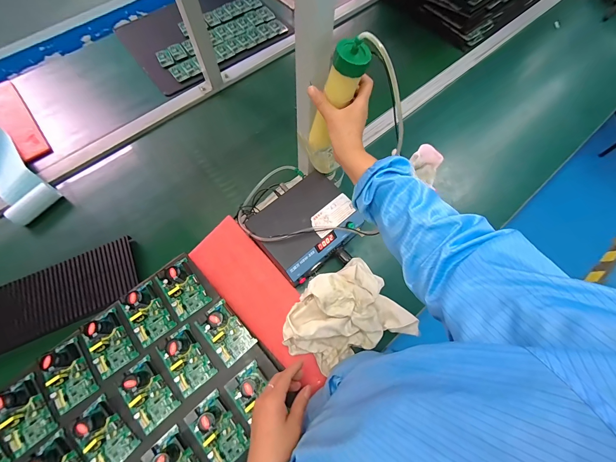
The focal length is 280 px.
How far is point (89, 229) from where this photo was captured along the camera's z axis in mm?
703

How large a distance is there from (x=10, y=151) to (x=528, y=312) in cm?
113.9

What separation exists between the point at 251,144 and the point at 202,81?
27.0 centimetres

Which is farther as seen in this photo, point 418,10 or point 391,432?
point 418,10

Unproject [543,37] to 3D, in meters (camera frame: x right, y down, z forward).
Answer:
(0.863, -0.710, 1.042)

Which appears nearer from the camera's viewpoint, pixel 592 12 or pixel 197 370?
pixel 197 370

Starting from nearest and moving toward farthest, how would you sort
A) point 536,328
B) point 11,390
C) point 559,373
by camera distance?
point 559,373 < point 536,328 < point 11,390

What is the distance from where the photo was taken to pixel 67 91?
2.767ft

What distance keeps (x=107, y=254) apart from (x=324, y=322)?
511mm

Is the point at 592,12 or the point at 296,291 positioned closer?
the point at 296,291

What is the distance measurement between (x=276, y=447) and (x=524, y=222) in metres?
2.064

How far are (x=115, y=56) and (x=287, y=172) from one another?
0.749 metres

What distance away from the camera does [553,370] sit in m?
0.178

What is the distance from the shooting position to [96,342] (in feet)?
1.716

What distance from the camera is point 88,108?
83.1 cm

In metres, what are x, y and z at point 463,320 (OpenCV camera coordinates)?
(0.149, 0.086, 0.271)

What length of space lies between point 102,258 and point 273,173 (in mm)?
429

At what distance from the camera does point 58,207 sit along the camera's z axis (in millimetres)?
723

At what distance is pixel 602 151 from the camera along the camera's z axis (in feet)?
5.641

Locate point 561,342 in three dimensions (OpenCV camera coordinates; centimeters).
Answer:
(17.8, 7.8, 19.9)

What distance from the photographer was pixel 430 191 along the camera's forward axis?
1.317 ft

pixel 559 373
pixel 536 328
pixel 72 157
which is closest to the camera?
pixel 559 373

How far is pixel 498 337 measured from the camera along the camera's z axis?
0.802ft
